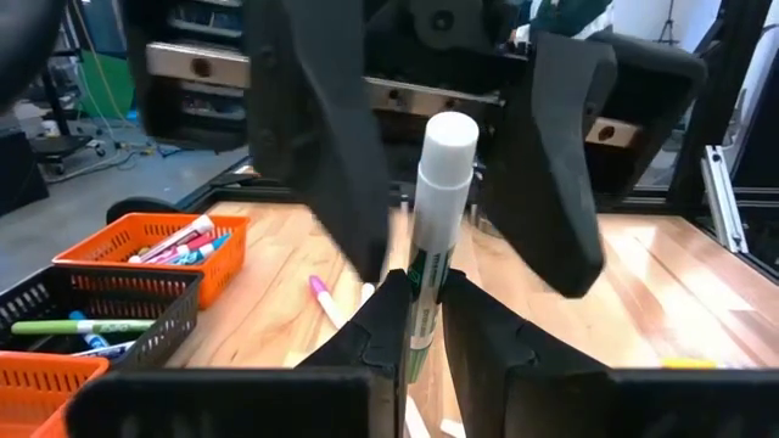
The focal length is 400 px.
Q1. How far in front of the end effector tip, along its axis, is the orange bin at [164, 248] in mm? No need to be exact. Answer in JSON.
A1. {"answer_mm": 289}

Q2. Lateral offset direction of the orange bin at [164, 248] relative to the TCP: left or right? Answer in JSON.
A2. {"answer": "left"}

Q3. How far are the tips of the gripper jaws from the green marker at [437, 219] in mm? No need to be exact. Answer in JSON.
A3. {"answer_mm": 29}

